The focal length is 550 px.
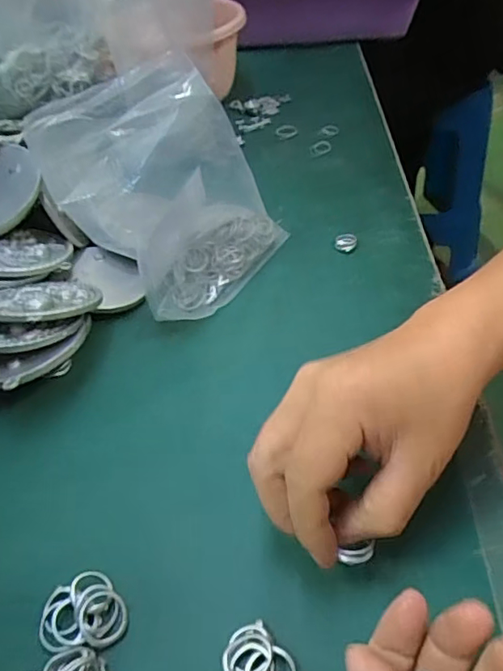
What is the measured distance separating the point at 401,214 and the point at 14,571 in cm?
37.1

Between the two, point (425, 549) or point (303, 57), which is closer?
point (425, 549)

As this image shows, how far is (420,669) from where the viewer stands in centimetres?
20.7

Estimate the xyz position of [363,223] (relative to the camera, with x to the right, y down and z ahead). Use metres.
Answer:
(0.091, -0.091, 0.451)

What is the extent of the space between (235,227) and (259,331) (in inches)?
3.82

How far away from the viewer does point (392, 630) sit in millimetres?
210

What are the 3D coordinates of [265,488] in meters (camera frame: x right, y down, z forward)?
(0.006, 0.067, 0.244)

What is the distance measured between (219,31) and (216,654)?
1.694 ft

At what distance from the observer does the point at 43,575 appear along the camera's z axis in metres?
0.27

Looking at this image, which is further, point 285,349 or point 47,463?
point 285,349

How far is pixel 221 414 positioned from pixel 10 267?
175 millimetres

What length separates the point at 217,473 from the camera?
30.7 centimetres

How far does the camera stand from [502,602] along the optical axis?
0.25 m

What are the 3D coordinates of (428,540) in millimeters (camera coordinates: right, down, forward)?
(86, 100, 272)

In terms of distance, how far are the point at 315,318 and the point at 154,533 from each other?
0.580ft

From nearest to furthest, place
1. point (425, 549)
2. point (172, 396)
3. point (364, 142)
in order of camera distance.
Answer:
point (425, 549) < point (172, 396) < point (364, 142)

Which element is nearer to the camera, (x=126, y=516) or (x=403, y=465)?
(x=403, y=465)

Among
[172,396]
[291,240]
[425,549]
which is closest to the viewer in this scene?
[425,549]

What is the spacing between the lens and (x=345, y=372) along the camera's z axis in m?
0.23

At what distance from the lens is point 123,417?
340 mm

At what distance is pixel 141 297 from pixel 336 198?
198mm

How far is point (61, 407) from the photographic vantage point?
0.35m

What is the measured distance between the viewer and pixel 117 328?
1.298ft
